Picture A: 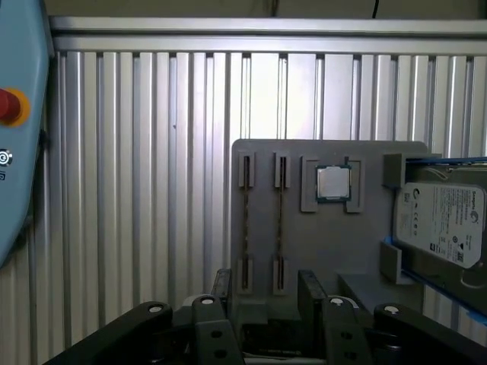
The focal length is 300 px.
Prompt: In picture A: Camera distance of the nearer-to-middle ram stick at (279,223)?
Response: around 317 millimeters

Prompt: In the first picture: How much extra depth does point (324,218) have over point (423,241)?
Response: around 59 millimeters

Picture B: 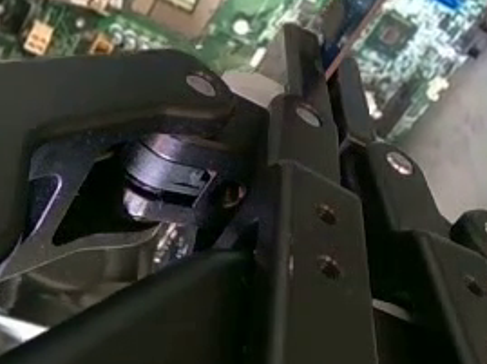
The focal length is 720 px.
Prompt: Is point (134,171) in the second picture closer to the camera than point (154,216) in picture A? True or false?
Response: true

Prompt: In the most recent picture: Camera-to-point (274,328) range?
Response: around 72 millimeters

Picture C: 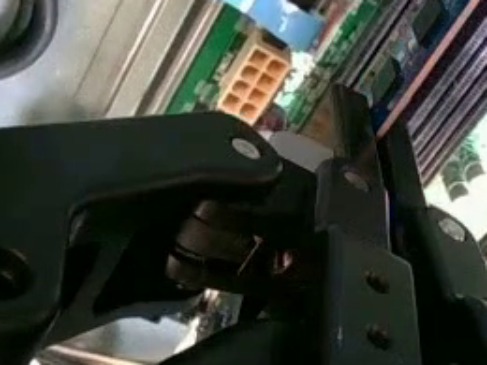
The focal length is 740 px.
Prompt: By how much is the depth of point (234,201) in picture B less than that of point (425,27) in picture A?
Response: 194 millimeters

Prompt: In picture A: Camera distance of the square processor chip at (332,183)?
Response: around 305 millimeters

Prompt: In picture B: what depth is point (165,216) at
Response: around 111 millimeters

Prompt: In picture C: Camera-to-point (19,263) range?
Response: around 74 millimeters

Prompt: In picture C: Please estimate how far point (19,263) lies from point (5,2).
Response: around 132 millimeters

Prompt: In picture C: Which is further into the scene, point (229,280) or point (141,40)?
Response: point (141,40)

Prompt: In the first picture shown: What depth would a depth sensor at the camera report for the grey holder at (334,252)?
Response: around 320 millimeters

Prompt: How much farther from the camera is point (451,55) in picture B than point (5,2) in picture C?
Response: 192 millimeters

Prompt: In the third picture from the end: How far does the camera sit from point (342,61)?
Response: around 317 millimeters

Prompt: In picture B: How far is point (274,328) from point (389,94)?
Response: around 338 millimeters

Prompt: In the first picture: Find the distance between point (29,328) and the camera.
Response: around 341 millimeters

